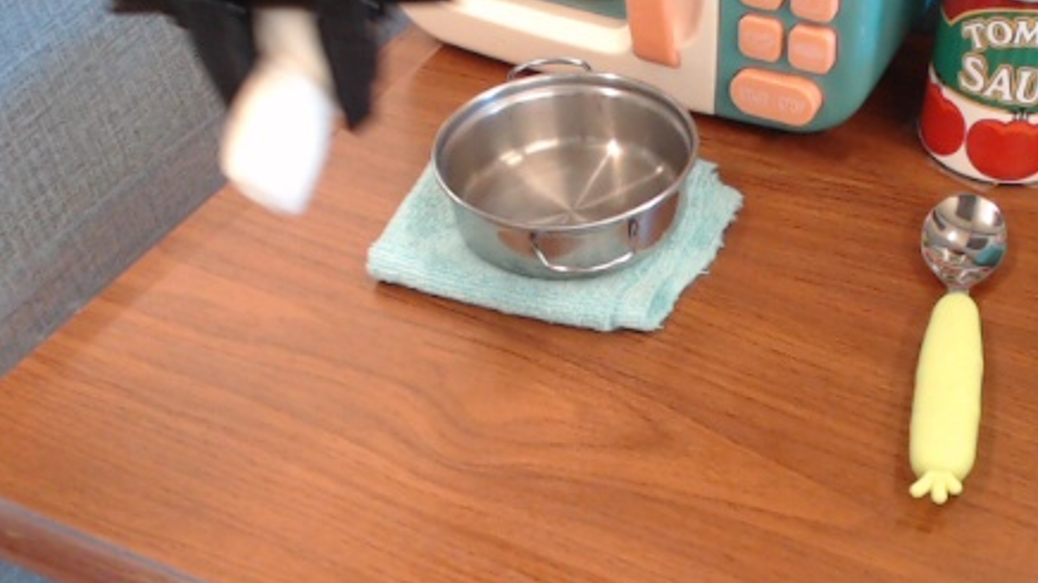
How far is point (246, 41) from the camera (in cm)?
43.4
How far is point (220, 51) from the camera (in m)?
0.423
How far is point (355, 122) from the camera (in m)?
0.447
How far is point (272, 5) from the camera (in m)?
0.422
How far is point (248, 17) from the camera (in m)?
0.437
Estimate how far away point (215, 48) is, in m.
0.422
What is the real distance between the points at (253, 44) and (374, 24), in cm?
4.7
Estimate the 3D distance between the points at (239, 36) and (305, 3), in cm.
2.3
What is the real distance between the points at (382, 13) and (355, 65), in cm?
1.8
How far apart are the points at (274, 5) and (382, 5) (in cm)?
3.1
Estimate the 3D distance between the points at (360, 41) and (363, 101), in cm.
2.2
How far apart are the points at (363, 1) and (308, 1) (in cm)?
2.1
